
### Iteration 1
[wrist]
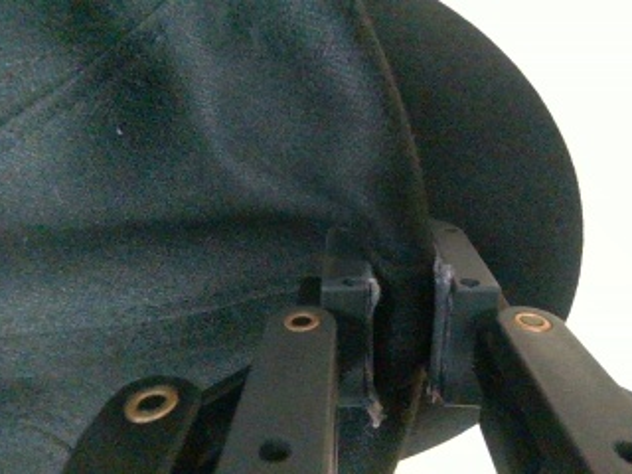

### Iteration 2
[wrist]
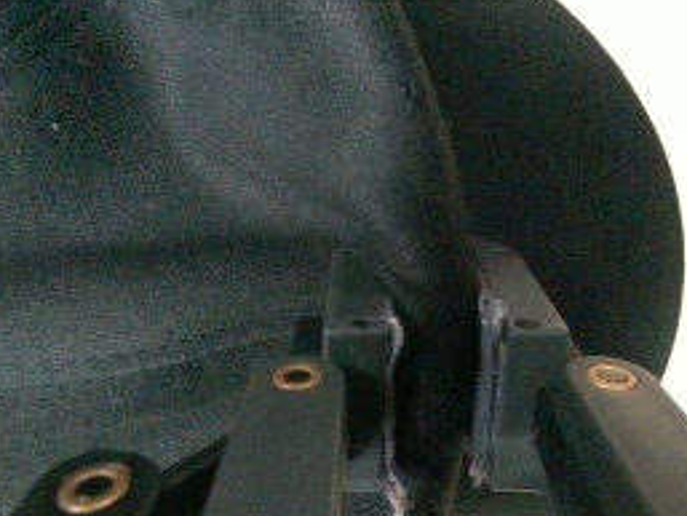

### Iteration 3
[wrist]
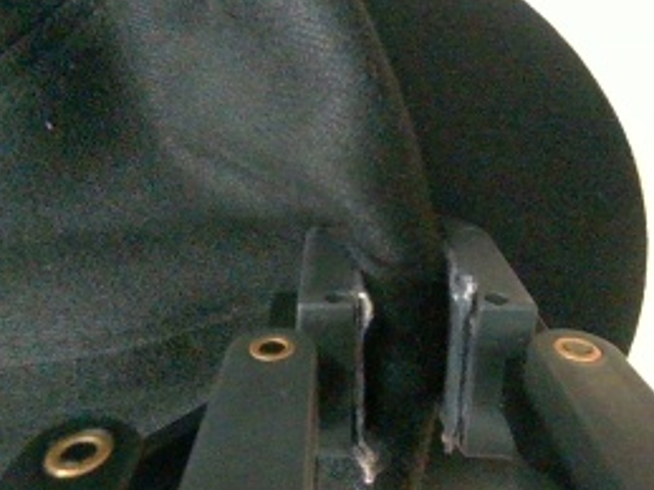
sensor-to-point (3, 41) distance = 12.2cm
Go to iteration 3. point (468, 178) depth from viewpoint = 13.0cm
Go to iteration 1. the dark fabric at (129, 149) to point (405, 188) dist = 8.4cm
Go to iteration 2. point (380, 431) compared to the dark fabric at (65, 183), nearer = point (380, 431)
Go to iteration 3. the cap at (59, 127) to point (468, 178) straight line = 9.8cm
